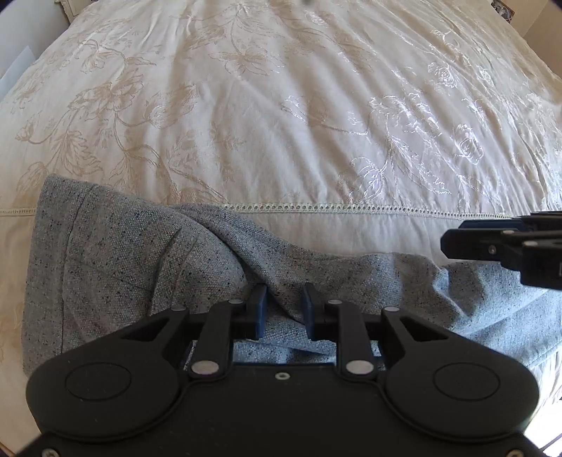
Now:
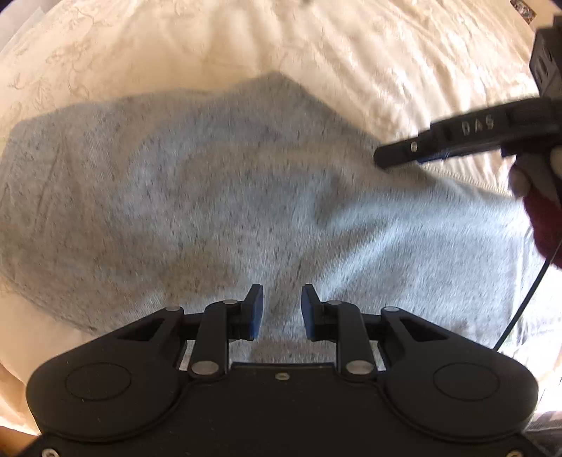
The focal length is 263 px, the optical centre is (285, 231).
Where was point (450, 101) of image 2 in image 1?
[503, 146]
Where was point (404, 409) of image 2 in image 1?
on the gripper
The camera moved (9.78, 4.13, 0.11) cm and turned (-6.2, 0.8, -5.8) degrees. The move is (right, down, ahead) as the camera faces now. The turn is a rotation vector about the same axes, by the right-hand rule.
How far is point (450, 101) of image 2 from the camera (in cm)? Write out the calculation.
Match in image 1: (503, 146)
Lens distortion: too large to triangulate
Depth: about 22.0 cm
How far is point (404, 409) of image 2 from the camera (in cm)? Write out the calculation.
Match in image 1: it moves with the camera, so can't triangulate
Depth: about 4.3 cm
